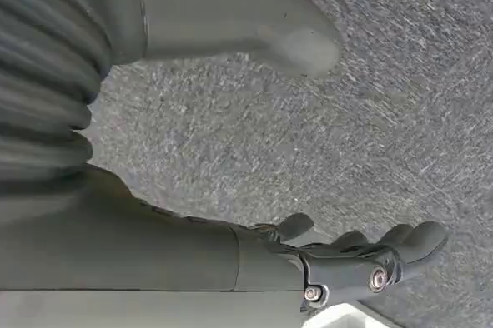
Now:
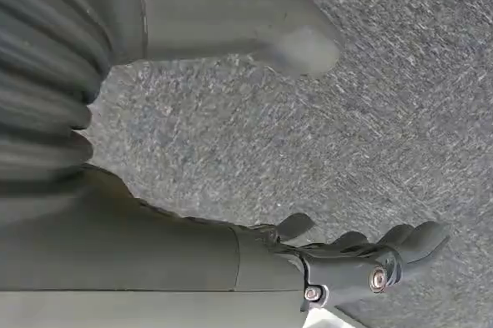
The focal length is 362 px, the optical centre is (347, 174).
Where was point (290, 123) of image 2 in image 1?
[303, 116]
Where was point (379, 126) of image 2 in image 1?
[393, 113]
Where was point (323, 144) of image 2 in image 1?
[337, 135]
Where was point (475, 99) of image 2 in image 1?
[491, 79]
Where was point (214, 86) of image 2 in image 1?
[226, 83]
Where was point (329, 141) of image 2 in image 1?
[343, 132]
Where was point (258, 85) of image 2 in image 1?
[268, 79]
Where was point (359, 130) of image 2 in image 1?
[372, 119]
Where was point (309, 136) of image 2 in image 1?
[322, 128]
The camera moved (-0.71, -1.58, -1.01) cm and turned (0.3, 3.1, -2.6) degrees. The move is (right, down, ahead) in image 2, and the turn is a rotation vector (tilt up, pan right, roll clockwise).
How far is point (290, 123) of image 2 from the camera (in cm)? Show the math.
Same point in image 1: (303, 116)
Lens distortion: small
Without the rotation = (303, 116) rotated by (-0.3, -3.1, 2.6) degrees = (286, 115)
Disparity in y = 115 - 123 = -8 px, too small to triangulate
Estimated depth ≈ 73.0 cm
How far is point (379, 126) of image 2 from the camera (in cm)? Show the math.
Same point in image 1: (393, 113)
Lens distortion: small
Without the rotation = (393, 113) rotated by (-0.3, -3.1, 2.6) degrees = (376, 117)
Disparity in y = 117 - 126 = -9 px, too small to triangulate
Estimated depth ≈ 70.3 cm
